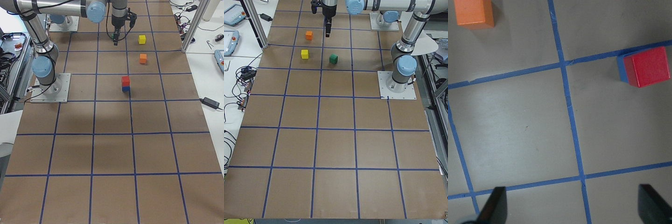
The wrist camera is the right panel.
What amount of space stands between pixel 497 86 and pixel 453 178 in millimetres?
226

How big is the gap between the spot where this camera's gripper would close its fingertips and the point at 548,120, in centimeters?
28.4

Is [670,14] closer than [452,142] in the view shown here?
Yes

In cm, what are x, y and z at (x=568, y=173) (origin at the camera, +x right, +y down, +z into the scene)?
(1.8, 13.0, 46.1)

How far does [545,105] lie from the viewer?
0.434m

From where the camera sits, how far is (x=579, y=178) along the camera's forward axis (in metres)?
0.463

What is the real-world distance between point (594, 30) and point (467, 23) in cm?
22.3

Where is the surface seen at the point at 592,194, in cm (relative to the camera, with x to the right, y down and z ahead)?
(7.0, 17.9, 47.0)

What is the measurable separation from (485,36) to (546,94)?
0.527ft

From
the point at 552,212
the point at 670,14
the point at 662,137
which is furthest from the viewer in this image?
the point at 552,212

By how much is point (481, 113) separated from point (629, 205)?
37.1cm

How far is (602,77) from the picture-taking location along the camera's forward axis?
421 millimetres

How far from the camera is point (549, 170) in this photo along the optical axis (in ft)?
1.514

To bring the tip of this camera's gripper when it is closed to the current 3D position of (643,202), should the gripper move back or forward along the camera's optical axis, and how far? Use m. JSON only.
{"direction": "back", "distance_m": 0.023}

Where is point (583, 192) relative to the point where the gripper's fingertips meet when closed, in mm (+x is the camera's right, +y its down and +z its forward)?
(42, 116, 309)

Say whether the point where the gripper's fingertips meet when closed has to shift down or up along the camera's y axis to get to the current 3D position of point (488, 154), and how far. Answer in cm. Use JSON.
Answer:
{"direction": "down", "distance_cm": 3.2}

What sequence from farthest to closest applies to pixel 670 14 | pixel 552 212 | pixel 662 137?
pixel 552 212 → pixel 662 137 → pixel 670 14

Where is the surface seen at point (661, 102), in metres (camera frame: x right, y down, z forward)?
(0.198, -0.018, 0.428)

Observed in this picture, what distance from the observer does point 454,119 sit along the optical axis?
1.458 ft

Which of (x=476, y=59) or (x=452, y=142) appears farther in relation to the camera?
(x=452, y=142)

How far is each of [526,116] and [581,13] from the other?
22.3 centimetres

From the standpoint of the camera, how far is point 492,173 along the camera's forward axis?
466 mm

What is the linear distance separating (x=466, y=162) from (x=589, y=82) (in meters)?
0.310

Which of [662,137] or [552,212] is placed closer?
[662,137]

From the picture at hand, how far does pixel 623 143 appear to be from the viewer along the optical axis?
1.463 ft

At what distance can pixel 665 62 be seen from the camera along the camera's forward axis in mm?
321

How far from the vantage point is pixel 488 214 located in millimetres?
111
